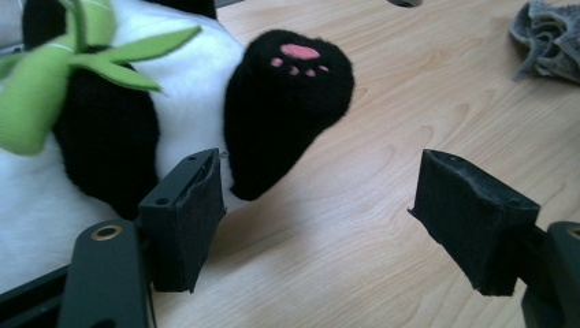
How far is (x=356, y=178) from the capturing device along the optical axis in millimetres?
221

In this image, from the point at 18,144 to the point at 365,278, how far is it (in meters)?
0.178

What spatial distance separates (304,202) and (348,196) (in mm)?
32

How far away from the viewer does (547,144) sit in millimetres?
245

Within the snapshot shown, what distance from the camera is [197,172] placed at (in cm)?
8.4

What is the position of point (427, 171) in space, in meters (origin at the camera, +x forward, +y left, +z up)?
(0.088, -0.041, -0.002)

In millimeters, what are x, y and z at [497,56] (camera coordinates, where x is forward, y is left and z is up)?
(306, -215, 112)

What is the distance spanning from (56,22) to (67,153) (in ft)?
0.224

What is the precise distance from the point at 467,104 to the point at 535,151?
0.065 m

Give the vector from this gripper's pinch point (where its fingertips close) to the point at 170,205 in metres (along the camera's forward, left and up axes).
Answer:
(-0.046, 0.037, -0.002)

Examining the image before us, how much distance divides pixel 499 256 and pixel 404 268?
0.131 metres

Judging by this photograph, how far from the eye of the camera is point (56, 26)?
0.137m

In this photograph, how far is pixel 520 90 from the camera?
0.916 feet

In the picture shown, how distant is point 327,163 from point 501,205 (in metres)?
0.165

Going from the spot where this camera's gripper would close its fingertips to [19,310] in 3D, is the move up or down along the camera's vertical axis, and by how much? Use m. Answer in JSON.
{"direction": "down", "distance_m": 0.020}

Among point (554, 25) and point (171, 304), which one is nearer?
point (171, 304)

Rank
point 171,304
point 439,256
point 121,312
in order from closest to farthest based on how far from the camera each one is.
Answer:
point 121,312 < point 171,304 < point 439,256

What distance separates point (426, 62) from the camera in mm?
297

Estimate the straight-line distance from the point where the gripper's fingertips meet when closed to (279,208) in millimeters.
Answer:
97

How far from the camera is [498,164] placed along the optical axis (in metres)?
0.232

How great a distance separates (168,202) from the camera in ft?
0.224

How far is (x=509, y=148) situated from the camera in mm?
241

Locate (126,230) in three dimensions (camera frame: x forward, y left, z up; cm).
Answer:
(6.6, 3.7, -1.5)

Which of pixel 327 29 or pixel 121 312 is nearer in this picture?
pixel 121 312

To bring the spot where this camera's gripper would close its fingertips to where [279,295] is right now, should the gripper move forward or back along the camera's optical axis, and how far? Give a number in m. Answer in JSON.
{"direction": "forward", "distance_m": 0.062}

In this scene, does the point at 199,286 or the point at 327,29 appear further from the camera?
the point at 327,29

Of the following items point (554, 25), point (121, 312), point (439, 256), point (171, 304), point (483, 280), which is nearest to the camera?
point (121, 312)
